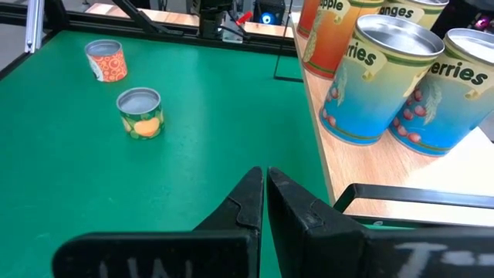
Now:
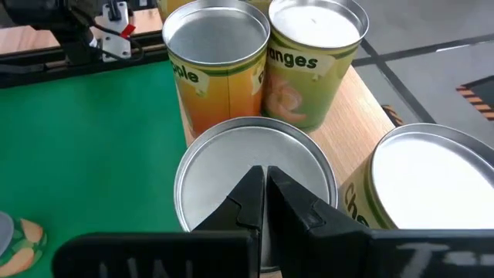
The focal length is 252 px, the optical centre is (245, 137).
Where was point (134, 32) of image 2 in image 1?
[245, 31]
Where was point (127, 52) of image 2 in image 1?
[240, 39]
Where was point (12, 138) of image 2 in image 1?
[151, 68]
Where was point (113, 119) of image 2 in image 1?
[221, 76]
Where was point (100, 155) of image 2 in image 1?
[208, 93]
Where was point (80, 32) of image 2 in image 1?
[219, 13]
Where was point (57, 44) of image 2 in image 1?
[191, 24]
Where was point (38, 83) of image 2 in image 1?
[173, 43]
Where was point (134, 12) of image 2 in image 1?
[246, 22]
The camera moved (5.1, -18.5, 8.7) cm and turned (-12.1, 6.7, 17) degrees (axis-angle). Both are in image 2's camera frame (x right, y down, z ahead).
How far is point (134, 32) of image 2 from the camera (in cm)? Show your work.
In image 1: (245, 31)
Lens distortion: small
Corrected for the turn = (245, 31) rotated by (12.1, -6.7, -17) degrees = (170, -30)
Parallax in y = -30 - 32 = -62 px
Pixels from centre = -30 - 137 = -167 px
Depth = (focal length * move down - pixels from centre * move ahead) / parallax = (252 * (-18.5) - (-167) * 8.7) / (-62) = (-4662 - (-1452.9)) / (-62) = -3209.1 / (-62) = 51.8 cm
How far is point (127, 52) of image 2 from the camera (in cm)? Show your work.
In image 1: (240, 39)
Lens distortion: small
Corrected for the turn = (240, 39) rotated by (12.1, -6.7, -17) degrees = (167, -19)
Parallax in y = -19 - 52 = -71 px
Pixels from centre = -19 - 137 = -156 px
Depth = (focal length * move down - pixels from centre * move ahead) / parallax = (252 * (-18.5) - (-156) * 8.7) / (-71) = (-4662 - (-1357.2)) / (-71) = -3304.8 / (-71) = 46.5 cm
